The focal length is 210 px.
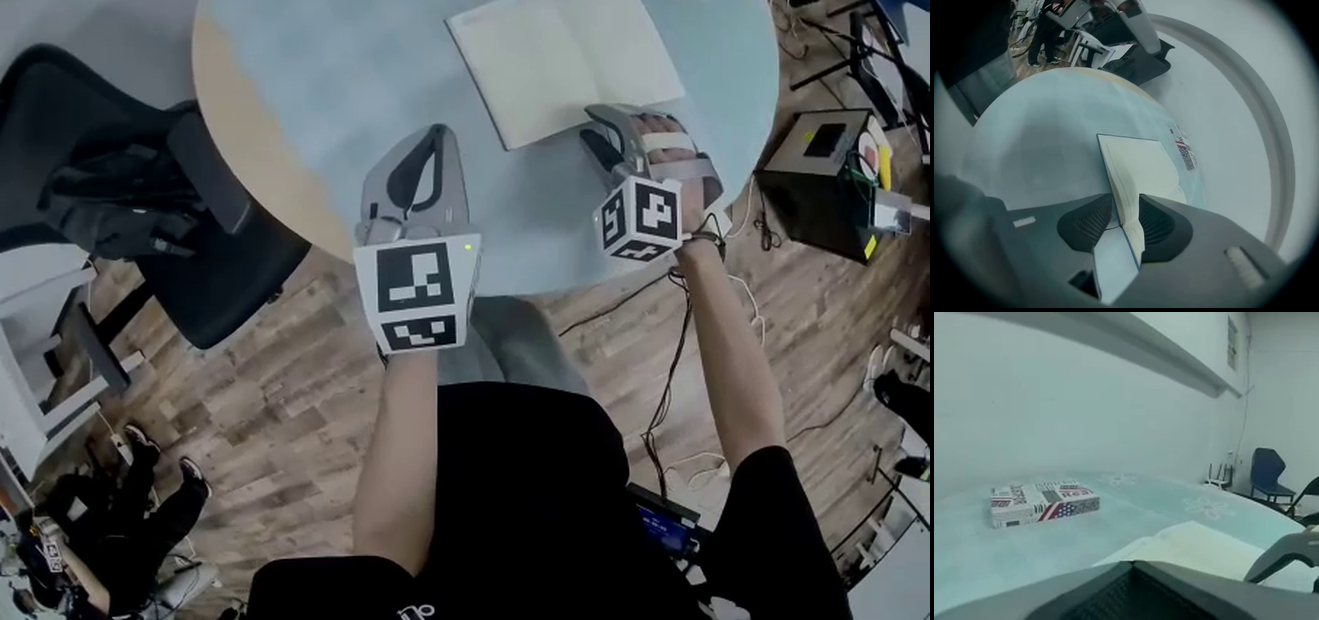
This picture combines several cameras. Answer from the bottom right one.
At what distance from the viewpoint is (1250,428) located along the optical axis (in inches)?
97.29

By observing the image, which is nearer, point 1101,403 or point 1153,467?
point 1101,403

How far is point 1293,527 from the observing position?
1.540 ft

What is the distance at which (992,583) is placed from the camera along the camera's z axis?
9.45 inches

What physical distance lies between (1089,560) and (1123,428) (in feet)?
3.000

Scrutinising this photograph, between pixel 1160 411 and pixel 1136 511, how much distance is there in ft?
3.328

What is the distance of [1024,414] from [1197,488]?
729 millimetres

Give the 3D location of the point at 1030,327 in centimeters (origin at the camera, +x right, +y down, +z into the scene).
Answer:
(-37.5, -54.7, 68.3)

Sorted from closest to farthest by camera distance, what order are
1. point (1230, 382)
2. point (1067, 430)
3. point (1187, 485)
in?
point (1187, 485)
point (1067, 430)
point (1230, 382)

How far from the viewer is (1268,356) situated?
2.198 meters

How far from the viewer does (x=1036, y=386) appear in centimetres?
75.8

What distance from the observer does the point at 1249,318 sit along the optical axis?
2.240 m

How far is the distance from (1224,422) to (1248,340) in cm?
127.0

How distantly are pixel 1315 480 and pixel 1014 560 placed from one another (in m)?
1.602

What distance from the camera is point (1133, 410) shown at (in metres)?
1.205

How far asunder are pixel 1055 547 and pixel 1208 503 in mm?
473

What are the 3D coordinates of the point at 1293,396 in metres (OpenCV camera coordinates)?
(2.061, -0.851, 2.091)

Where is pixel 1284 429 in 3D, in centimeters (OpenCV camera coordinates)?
(196.6, -45.1, 222.0)

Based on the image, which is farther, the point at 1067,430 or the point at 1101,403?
the point at 1101,403

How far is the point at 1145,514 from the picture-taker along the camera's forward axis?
0.525 meters

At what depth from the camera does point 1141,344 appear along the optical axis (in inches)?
45.01

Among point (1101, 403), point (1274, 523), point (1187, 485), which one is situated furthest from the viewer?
point (1101, 403)

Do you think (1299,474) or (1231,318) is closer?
(1231,318)
